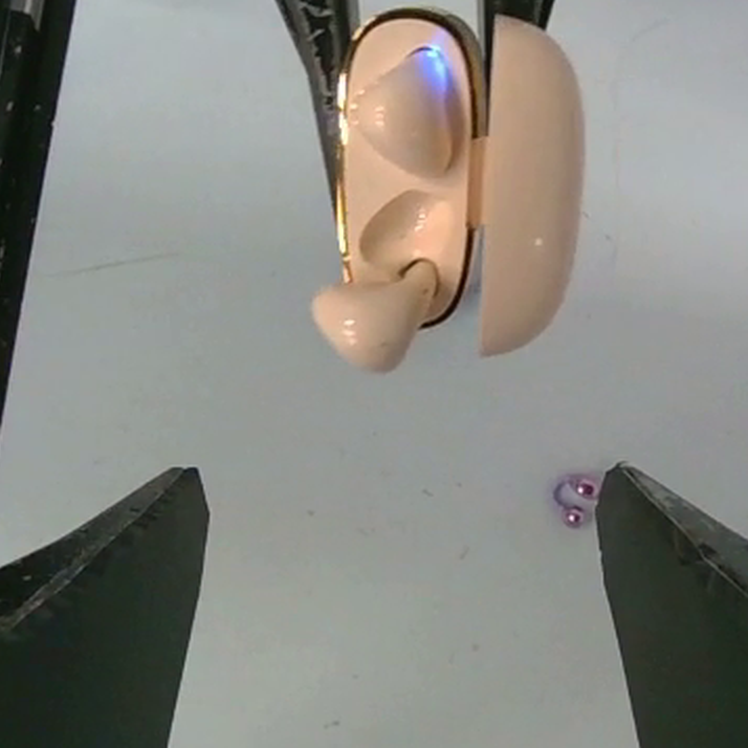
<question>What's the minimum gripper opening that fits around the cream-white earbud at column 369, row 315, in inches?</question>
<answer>0.7 in.</answer>
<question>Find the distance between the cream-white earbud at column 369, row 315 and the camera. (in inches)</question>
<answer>5.7 in.</answer>
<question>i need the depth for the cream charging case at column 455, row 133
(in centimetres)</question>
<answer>14.2 cm.</answer>
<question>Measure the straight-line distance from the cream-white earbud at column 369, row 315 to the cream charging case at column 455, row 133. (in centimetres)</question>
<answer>3.2 cm.</answer>
